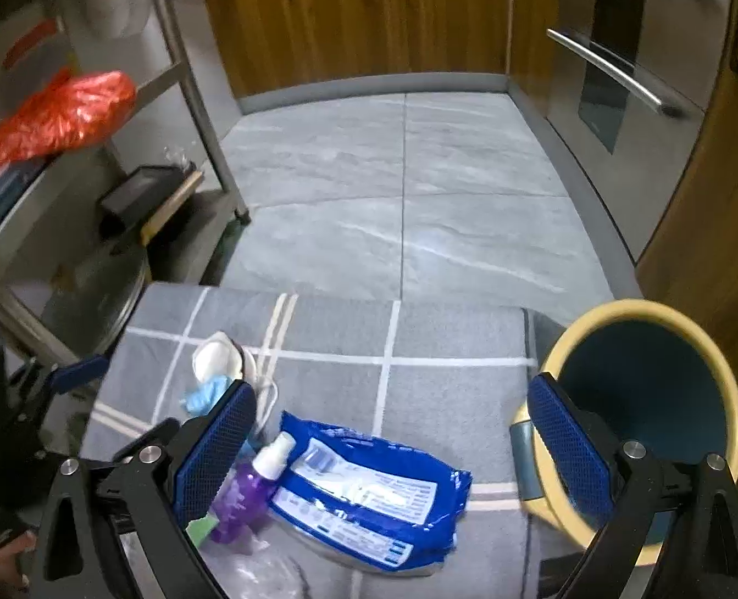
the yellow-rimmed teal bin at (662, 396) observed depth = 11.2 inches
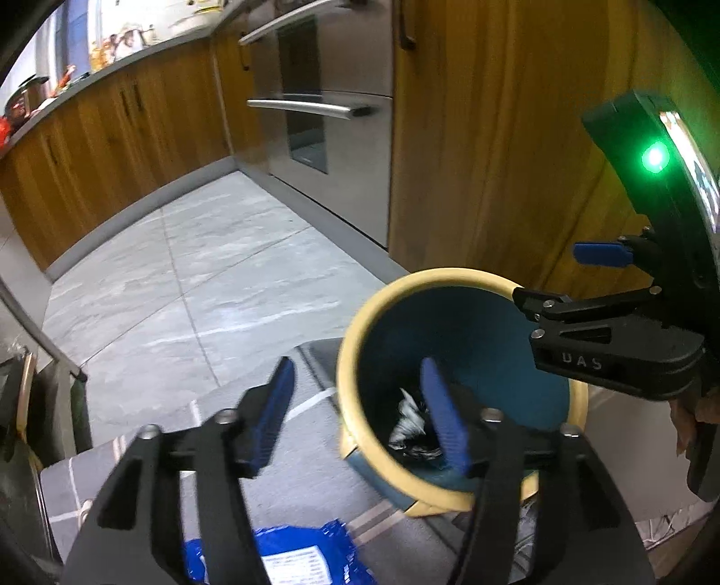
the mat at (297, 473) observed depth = 7.8 inches
